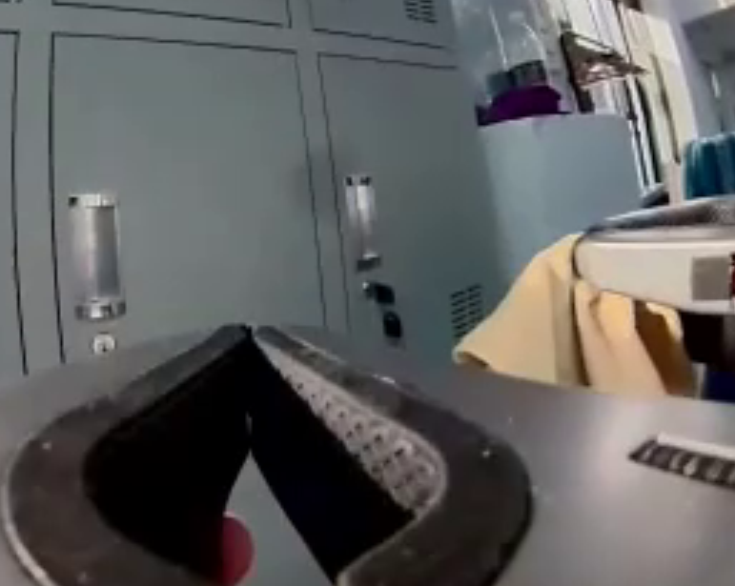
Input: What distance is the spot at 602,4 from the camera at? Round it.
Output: 329 centimeters.
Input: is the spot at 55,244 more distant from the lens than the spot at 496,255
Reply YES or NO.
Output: NO.
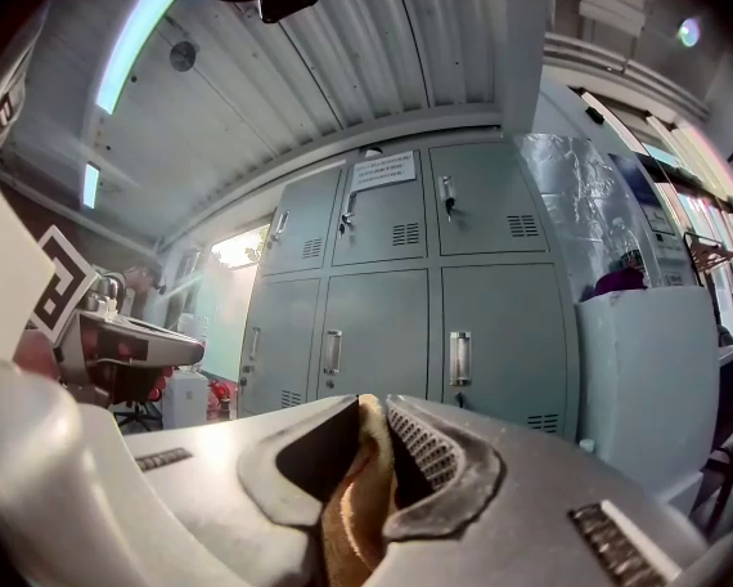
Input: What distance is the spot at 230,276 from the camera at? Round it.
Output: 200 centimeters.
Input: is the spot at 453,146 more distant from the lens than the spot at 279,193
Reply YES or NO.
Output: NO.
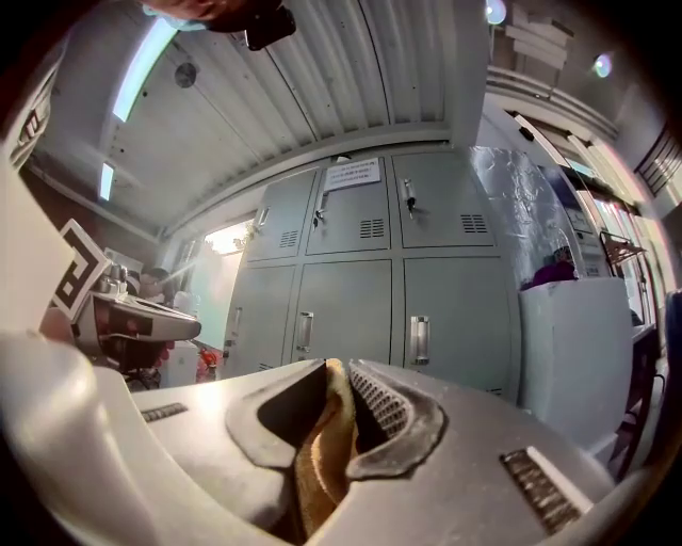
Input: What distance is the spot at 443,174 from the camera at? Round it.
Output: 43 centimeters.
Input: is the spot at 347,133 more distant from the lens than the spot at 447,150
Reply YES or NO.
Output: YES.
